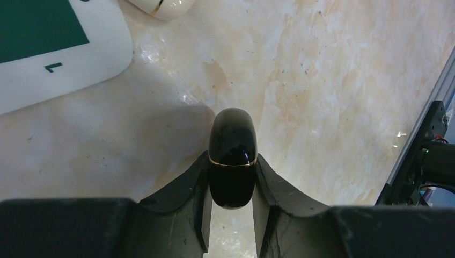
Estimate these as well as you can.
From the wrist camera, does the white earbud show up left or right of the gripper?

Left

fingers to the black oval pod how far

0.040 meters

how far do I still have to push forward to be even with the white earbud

0.035 meters

